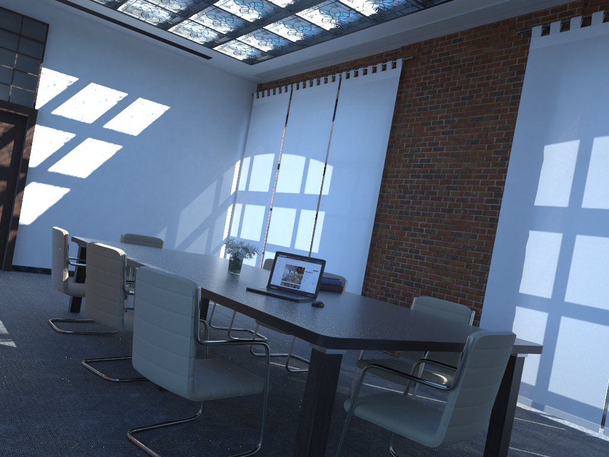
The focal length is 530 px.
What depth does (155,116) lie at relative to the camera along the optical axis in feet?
29.3

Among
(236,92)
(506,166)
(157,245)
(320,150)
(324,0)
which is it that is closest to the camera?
(506,166)

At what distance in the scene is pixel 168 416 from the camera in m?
3.20

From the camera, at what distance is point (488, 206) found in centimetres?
568

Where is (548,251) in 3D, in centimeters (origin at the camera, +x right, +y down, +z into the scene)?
(232, 2, 501)

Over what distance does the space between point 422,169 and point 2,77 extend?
6.04 meters

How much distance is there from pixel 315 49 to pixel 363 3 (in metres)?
1.73

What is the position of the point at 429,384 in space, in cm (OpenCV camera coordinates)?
(58, 63, 246)

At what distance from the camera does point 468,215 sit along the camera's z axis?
587 centimetres

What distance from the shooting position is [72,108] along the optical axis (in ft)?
26.8

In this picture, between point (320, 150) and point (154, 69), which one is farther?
point (154, 69)

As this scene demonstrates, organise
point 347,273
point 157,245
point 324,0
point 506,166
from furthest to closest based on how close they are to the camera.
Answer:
point 347,273
point 157,245
point 324,0
point 506,166

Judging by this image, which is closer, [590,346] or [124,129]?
[590,346]

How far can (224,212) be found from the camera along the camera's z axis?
9924 millimetres

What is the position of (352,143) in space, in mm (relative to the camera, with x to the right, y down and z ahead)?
(688, -1510, 7478)

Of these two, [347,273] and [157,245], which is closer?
[157,245]

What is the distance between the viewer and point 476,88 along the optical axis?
602cm

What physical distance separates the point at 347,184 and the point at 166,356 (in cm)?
528

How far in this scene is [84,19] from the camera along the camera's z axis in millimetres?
8116

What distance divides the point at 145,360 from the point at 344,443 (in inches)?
54.0

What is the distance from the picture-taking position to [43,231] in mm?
8115

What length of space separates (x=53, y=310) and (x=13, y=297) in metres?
0.72

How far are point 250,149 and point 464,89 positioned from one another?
181 inches
